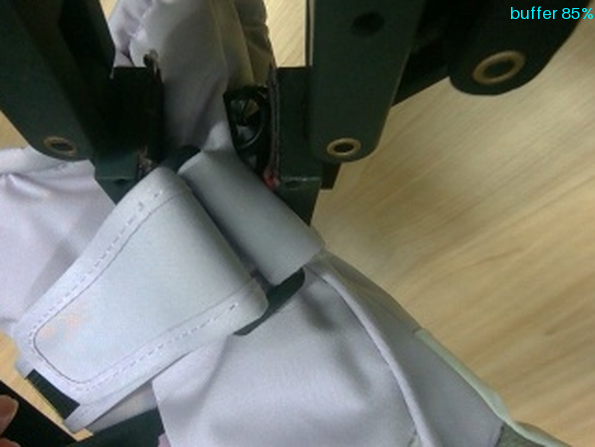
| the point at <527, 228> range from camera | 23cm. |
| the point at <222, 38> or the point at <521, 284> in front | The point at <222, 38>. |
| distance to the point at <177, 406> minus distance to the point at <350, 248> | -18cm. |
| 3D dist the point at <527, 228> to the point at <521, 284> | 4cm. |
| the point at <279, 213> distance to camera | 8cm. |
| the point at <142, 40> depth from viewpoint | 9cm. |
